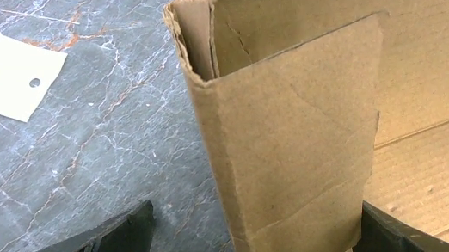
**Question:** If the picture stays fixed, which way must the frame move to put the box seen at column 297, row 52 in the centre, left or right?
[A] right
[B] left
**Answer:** A

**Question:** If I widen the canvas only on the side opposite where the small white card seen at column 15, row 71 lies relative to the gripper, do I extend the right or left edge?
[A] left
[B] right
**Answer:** B

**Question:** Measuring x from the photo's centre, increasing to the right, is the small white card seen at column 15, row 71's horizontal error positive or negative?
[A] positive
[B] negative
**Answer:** B

